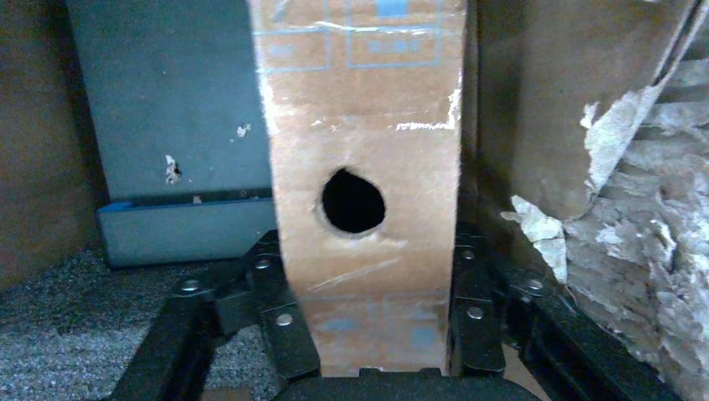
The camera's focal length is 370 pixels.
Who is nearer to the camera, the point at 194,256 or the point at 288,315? The point at 288,315.
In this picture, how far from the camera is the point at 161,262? 24.3 centimetres.
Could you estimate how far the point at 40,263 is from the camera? 24.8 centimetres.
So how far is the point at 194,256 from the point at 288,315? 17.9 centimetres.
